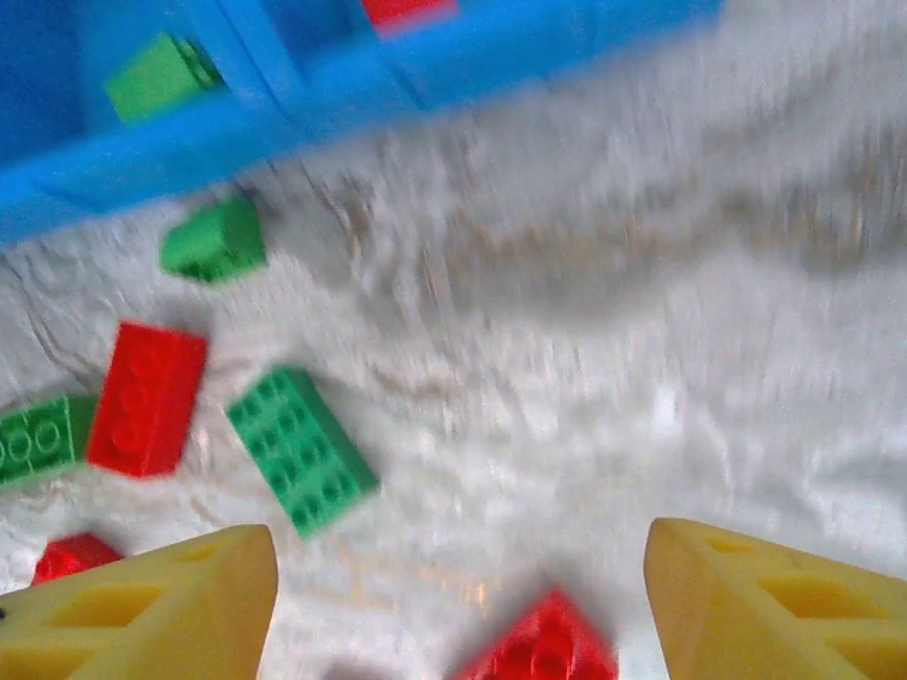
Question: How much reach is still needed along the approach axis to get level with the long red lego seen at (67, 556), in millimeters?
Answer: 108mm or so.

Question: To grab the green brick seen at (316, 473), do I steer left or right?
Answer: The answer is left.

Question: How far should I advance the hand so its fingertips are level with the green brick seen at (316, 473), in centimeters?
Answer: Around 10.2cm forward.

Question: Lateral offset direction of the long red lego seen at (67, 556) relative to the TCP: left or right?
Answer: Left for the long red lego seen at (67, 556).

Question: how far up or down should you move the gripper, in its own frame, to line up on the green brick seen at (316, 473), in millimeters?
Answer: It's 65mm down in the gripper's frame.

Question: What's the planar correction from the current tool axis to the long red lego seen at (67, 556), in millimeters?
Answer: Move 170mm left and 115mm down.

